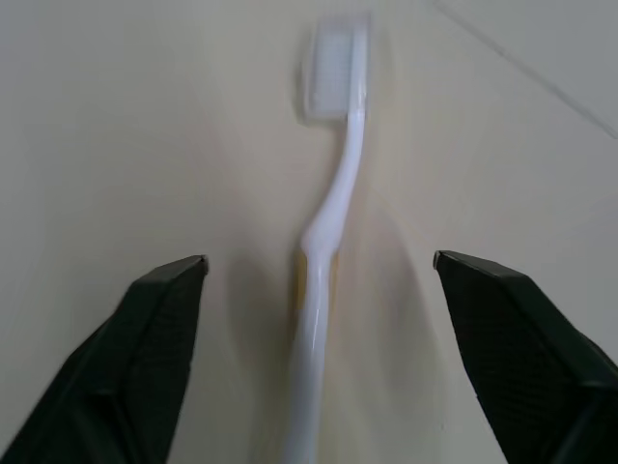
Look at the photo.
From where this photo was taken, how far away is the spot at pixel (339, 291) (inches)? 4.7 inches.
Given the toothbrush located at (328, 222) and the spot at pixel (351, 57), return the one closer to the camera. The toothbrush located at (328, 222).
Is the spot at pixel (300, 182) nearer than 3 inches to the camera or not? No.
